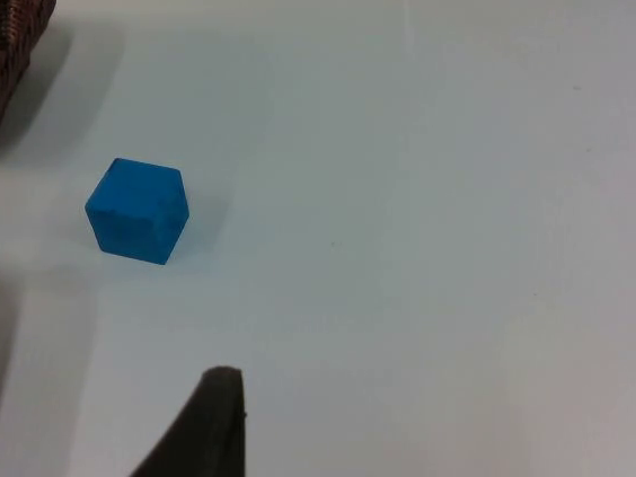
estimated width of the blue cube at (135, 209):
3 in
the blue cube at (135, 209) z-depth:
18 in
